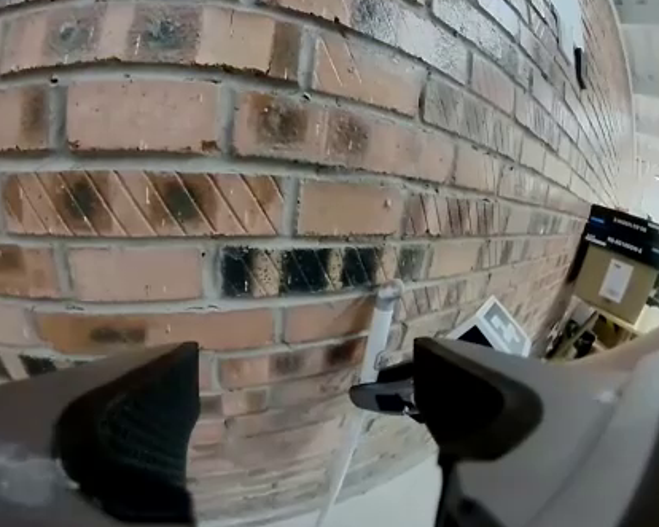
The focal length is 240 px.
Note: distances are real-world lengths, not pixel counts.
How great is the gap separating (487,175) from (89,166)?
0.425 meters

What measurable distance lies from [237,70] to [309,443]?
1.717ft

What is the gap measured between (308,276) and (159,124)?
174mm

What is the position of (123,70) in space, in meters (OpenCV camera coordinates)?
(-0.133, -0.120, 0.091)

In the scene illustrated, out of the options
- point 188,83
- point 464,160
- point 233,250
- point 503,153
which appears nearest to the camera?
point 188,83

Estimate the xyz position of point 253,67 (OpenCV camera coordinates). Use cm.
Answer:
(-5.1, -13.5, 12.7)

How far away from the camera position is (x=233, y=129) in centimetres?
14.3

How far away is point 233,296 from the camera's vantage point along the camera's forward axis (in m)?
0.202

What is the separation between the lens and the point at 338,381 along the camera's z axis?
1.068 ft

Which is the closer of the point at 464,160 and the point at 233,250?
the point at 233,250

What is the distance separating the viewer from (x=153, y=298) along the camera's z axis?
0.561 feet

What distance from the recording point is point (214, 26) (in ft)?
0.335

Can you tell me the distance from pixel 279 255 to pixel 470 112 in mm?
270

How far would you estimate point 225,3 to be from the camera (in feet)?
0.316

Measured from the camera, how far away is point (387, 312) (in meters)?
0.271

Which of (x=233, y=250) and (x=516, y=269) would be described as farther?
(x=516, y=269)

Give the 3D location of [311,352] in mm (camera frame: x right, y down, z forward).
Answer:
(-20, 103, 275)

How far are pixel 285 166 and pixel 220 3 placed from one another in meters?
0.131

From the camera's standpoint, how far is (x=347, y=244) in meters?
0.230

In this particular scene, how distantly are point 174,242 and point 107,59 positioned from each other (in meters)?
0.141

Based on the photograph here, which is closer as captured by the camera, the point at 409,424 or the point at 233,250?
the point at 233,250

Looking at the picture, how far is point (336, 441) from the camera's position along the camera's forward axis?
0.428 m

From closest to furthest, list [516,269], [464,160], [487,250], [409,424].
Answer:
[464,160]
[487,250]
[516,269]
[409,424]
